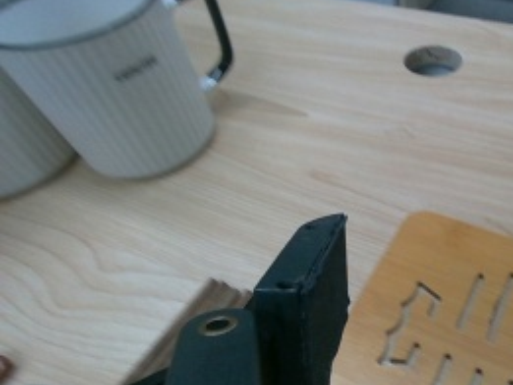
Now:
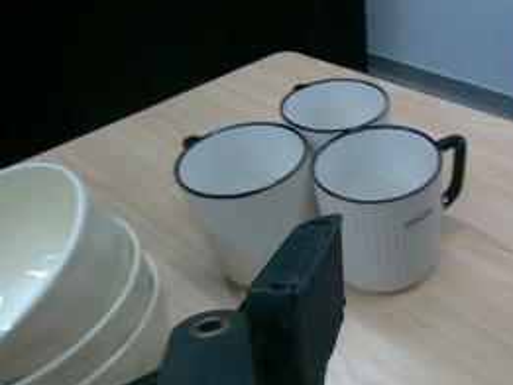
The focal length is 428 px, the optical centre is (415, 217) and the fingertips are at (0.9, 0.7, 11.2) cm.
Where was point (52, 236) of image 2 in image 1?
out of view
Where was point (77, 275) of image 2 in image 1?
out of view
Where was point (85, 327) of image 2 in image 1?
out of view
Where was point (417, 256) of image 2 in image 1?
[167, 126]
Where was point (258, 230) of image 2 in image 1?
out of view
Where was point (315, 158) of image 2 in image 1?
out of view
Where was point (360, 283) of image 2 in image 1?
[110, 169]
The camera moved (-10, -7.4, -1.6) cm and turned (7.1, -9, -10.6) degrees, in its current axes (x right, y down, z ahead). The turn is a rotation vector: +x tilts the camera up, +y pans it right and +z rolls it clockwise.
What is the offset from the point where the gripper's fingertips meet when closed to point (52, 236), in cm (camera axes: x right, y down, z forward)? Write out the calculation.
Match in image 1: out of view, so can't triangulate
Depth by eye ~ 25.4 cm
Right of the camera ~ -21.8 cm
Down from the camera ~ 1.1 cm
From the fingertips = (right, down, depth) - fingertips = (-21.8, 1.1, 25.4) - (0.9, 0.7, 11.2) = (-22.7, 0.4, 14.2) cm
If I closed now, would that point be between the fingertips? no
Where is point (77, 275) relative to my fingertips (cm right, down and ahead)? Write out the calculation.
Match in image 1: out of view, so can't triangulate
Depth by eye ~ 18.9 cm
Right of the camera ~ -15.1 cm
Down from the camera ~ 2.6 cm
From the fingertips = (right, down, depth) - fingertips = (-15.1, 2.6, 18.9) - (0.9, 0.7, 11.2) = (-16.0, 1.9, 7.7) cm
If I closed now, would that point be between the fingertips? no
